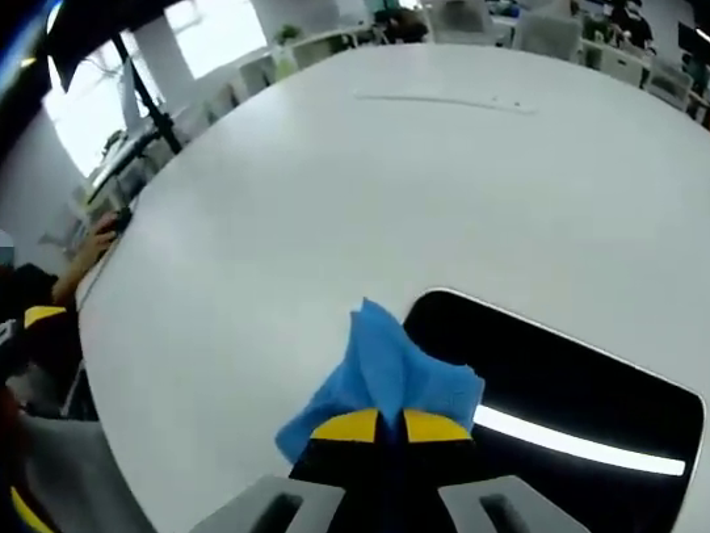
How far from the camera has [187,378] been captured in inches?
6.86

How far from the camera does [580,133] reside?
0.231 metres

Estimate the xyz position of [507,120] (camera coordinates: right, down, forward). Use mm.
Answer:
(181, -186, 270)

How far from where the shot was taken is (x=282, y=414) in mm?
142

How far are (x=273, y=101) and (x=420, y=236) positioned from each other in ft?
1.875

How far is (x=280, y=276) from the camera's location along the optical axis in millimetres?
206

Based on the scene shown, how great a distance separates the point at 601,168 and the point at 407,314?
0.262m

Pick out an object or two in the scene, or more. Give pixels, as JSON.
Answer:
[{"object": "mirror", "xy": [599, 401]}]

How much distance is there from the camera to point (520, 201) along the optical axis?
0.189 metres

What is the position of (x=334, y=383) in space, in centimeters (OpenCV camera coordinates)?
(-1.1, 5.5, 12.3)

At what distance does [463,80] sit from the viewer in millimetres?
383

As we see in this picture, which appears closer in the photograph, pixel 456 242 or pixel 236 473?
pixel 236 473

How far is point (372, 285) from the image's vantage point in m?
0.179

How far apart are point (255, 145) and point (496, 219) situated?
0.374 m

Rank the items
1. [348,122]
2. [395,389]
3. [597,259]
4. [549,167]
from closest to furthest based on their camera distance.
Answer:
[395,389] → [597,259] → [549,167] → [348,122]

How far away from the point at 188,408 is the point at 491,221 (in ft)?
0.868

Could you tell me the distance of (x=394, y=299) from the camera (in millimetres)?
168
